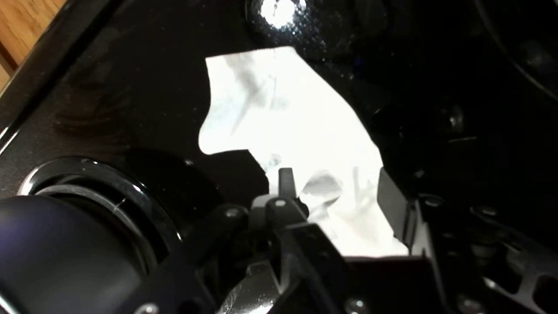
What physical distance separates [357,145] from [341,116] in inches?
0.77

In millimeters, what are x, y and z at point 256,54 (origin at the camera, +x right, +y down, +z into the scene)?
(-14, -61, 189)

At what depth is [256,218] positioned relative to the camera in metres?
0.121

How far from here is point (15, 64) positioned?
4.726ft

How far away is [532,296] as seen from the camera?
91mm

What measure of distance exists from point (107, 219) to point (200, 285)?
18.7 cm

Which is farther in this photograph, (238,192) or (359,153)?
(238,192)

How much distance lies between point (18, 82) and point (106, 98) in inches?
3.04

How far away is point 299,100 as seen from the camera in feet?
0.624

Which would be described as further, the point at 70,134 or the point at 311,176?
the point at 70,134

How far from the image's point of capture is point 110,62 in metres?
0.220

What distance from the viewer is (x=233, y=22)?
0.188 metres

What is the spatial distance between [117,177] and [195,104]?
9.1 centimetres

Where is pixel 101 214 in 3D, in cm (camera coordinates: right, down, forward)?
(-13.2, 4.2, 23.6)

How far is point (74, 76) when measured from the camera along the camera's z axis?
0.232 metres

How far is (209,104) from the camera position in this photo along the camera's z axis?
208 mm

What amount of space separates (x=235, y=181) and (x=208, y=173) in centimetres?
2.0

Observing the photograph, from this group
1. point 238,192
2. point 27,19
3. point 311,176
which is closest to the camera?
point 311,176

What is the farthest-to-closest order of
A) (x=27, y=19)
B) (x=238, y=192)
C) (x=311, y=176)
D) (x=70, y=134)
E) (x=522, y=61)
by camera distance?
(x=27, y=19) > (x=70, y=134) > (x=238, y=192) > (x=311, y=176) > (x=522, y=61)

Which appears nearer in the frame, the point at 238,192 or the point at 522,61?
the point at 522,61

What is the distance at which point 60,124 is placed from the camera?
9.82 inches

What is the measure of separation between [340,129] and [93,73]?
0.582 ft

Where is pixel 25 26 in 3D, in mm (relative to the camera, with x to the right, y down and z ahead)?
(-1095, -561, 1371)
